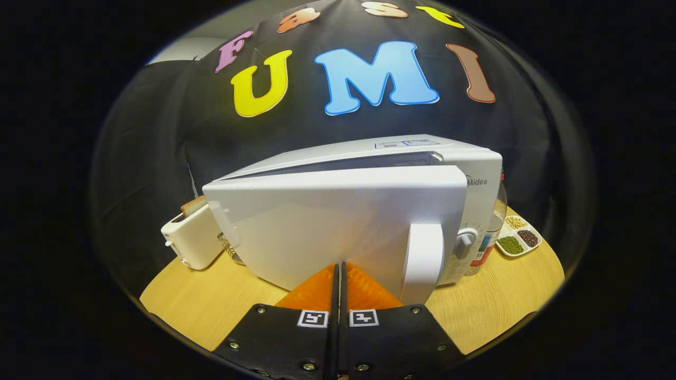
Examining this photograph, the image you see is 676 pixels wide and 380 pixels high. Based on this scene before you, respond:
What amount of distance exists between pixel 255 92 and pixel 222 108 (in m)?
0.200

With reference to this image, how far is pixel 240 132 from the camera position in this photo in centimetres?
56.9

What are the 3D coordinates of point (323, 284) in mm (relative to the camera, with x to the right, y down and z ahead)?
(-14, 70, 107)

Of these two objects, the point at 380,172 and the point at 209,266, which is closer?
the point at 380,172

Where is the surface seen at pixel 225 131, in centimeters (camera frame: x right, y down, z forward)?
(-50.9, -32.5, 57.1)

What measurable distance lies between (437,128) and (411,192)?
45.3 centimetres

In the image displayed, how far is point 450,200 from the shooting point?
90 millimetres

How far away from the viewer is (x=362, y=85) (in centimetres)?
41.3

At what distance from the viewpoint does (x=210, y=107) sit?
52.9 centimetres

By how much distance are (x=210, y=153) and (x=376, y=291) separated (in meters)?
0.883

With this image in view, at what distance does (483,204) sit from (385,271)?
12.1 cm

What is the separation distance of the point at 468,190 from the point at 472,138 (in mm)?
434

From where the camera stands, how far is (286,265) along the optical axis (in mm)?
196

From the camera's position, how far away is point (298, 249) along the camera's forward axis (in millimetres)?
163

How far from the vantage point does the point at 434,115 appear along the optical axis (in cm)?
39.6

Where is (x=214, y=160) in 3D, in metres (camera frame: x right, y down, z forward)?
(-0.598, -0.194, 0.629)

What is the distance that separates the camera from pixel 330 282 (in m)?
0.109

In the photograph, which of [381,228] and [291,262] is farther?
[291,262]

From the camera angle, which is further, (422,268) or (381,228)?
(381,228)

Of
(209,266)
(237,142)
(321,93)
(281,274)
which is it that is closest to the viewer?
(281,274)

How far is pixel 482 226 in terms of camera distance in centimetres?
14.1

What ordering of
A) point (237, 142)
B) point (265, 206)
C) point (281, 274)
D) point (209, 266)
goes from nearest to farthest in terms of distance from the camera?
point (265, 206) → point (281, 274) → point (209, 266) → point (237, 142)

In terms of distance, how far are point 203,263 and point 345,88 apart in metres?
0.727
